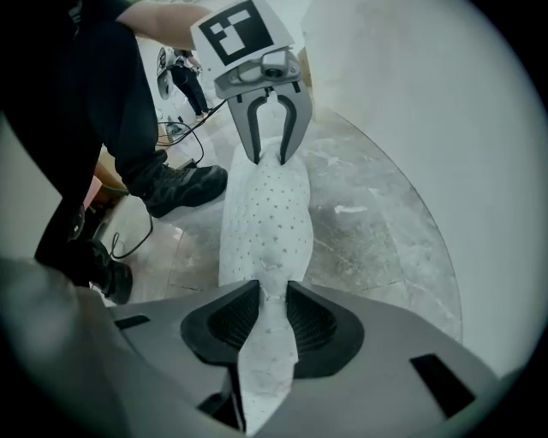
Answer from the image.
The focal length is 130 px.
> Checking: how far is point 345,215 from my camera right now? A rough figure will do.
About 197 millimeters from the camera.
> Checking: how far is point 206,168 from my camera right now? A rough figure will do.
About 297 millimeters from the camera.
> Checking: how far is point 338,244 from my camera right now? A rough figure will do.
About 175 millimeters from the camera.
